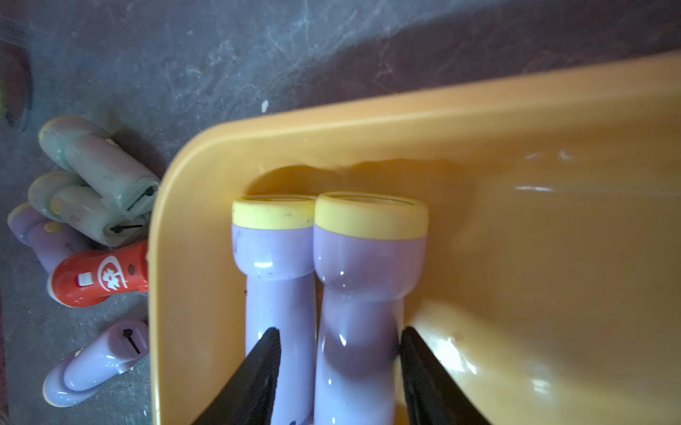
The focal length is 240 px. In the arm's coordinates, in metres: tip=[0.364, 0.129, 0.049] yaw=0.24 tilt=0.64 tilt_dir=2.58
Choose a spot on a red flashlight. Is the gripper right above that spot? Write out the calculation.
Red flashlight: at (95, 275)
Where the gripper would land: (337, 344)
Error right in the image ≈ -0.219 m
Error up in the image ≈ -0.003 m
Image right, in the arm's axes = (cos(yaw), sin(yaw)) = (cos(0.24), sin(0.24)) = (0.971, 0.238)
Image up, in the arm's axes = (-sin(yaw), cos(yaw)) = (-0.238, 0.971)
Move = error right * image right + error up * image up = -0.219 * (0.971, 0.238) + (-0.003) * (-0.238, 0.971) = (-0.212, -0.055) m
Target = tip + move = (0.364, 0.129) + (-0.212, -0.055) = (0.152, 0.074) m
Length of the move = sqrt((-0.212)^2 + (-0.055)^2) = 0.219 m
Lined up (within 0.02 m)? 0.219 >= 0.02, so no
